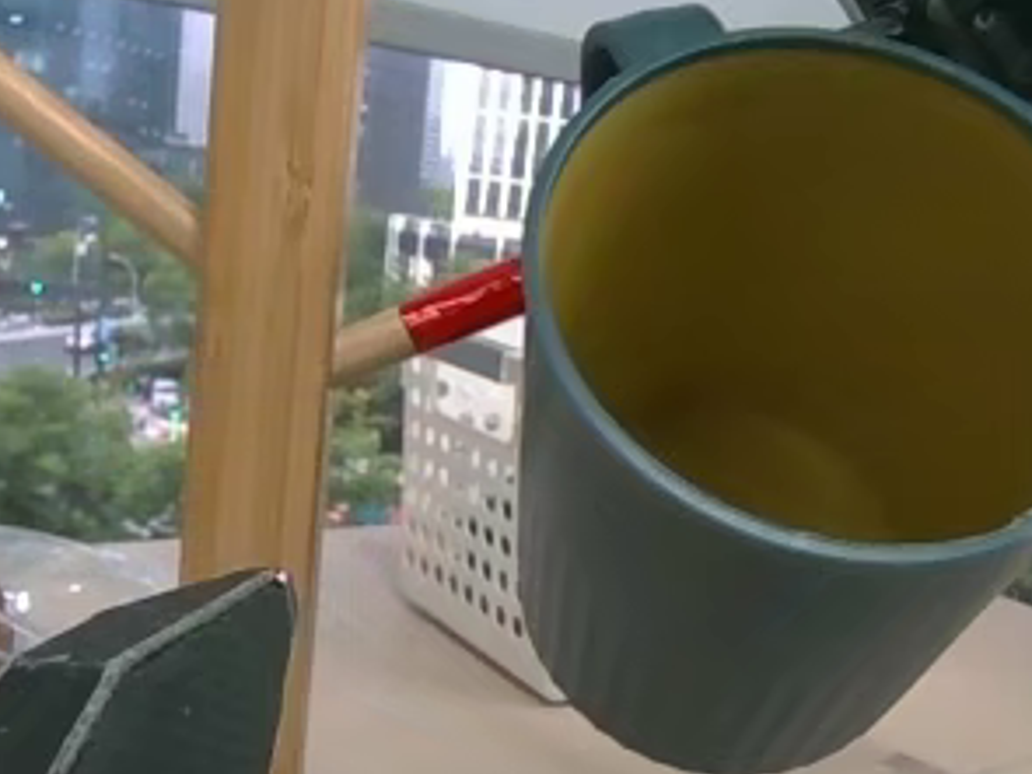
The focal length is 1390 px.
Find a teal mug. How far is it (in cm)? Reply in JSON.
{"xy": [785, 474], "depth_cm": 23.8}
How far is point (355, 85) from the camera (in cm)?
19.2
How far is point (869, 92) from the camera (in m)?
0.188
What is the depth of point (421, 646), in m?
0.612
